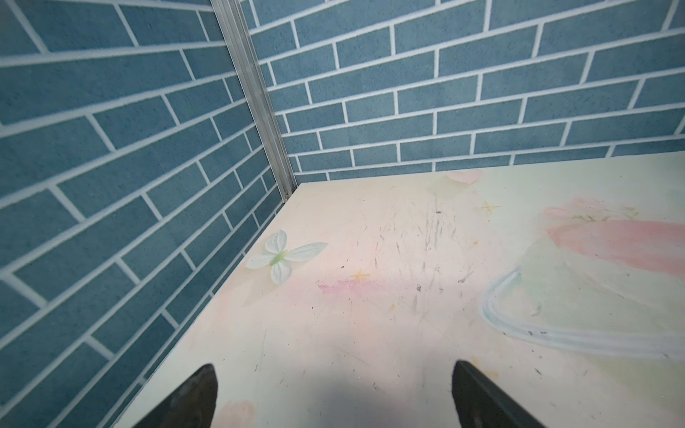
- Quick sanity check: the surface at (341, 285) more than 0.5 m out from the camera?
- no
- Any idea how far the surface at (408, 139) is from the surface at (568, 63)?
- 0.219 m
- Give the depth of the surface at (576, 358) relative to the camera.
- 0.172 m
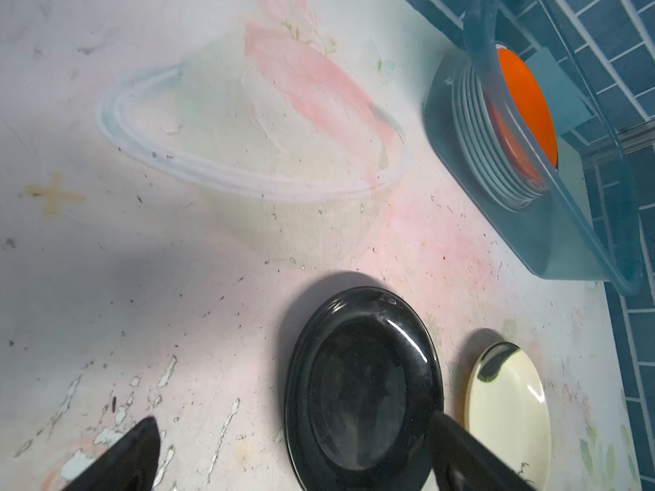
- Quick sanity check: the surface at (142, 344) more than 0.22 m out from the camera?
- no
- Any idea how far the surface at (526, 204) is from the surface at (291, 105)?
- 0.283 m
- Give the depth of the surface at (468, 267) relative to the camera.
- 0.339 m
